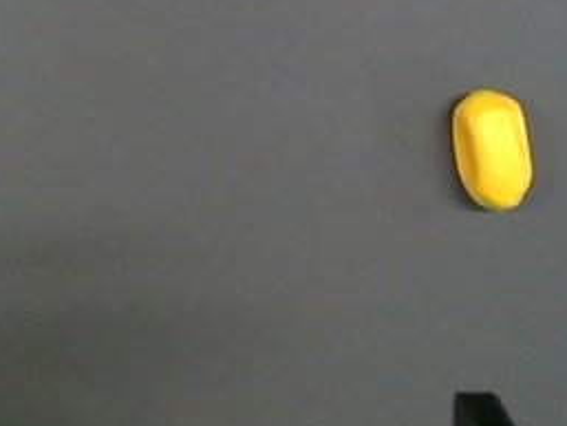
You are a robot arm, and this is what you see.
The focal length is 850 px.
<question>The surface at column 285, row 140 from the surface at column 186, row 144, distance (centimetres)?</question>
<answer>~7.0 centimetres.</answer>
<question>The surface at column 321, row 87 from the surface at column 415, row 201, distance (centimetres)?</question>
<answer>~10.7 centimetres.</answer>
<question>The surface at column 510, row 93 from the surface at column 537, row 93, distance (centimetres)?</question>
<answer>~1.9 centimetres.</answer>
<question>Tell me the distance from the viewpoint to the surface at column 285, row 140. Use centimetres.</question>
<answer>~60.0 centimetres.</answer>
<question>From where this photo was taken, how far away is the surface at column 186, row 144 (centimetres)?</question>
<answer>~59.9 centimetres.</answer>
<question>Say the depth of the surface at column 197, row 272. Use centimetres.</question>
<answer>~62.5 centimetres.</answer>
<question>Is the gap between the camera and the surface at column 510, row 93 smaller than 150 centimetres?</question>
<answer>Yes.</answer>
